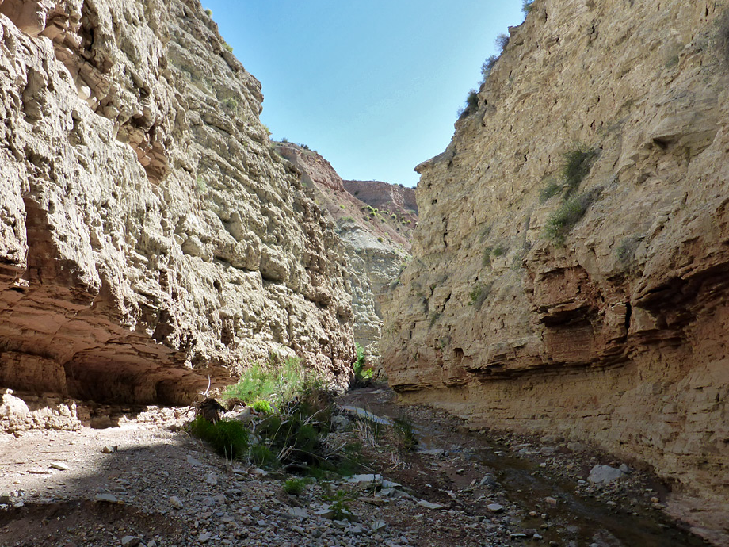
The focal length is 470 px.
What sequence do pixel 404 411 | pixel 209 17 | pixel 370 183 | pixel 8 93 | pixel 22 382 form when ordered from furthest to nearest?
pixel 370 183
pixel 209 17
pixel 404 411
pixel 22 382
pixel 8 93

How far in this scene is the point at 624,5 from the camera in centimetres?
1199

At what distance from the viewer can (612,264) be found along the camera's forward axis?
8.17m

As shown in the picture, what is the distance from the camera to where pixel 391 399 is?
854 inches

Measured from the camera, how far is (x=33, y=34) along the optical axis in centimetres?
670

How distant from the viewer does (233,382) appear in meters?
13.7

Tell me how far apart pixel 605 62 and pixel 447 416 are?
11317mm

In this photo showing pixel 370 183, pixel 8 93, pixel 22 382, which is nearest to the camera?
pixel 8 93

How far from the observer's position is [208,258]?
14.5 metres

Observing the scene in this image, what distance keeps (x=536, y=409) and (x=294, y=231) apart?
1420 cm

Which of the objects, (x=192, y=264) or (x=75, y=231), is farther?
(x=192, y=264)

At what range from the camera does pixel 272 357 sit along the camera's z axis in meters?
17.1

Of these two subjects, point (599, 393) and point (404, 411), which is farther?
point (404, 411)

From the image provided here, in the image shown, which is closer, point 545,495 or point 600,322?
point 545,495

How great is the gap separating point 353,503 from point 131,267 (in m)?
5.34

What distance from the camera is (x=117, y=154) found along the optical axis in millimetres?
8555

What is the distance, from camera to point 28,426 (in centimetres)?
654

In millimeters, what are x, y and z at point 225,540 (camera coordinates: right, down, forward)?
(-1393, 2667, 4687)

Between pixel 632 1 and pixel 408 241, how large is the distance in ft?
177

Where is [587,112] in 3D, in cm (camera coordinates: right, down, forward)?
(586, -424, 1242)

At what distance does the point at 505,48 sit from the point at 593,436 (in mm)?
16257

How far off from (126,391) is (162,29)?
9.42 m

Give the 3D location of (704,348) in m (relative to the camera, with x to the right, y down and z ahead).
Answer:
(4.82, 1.06, 6.74)
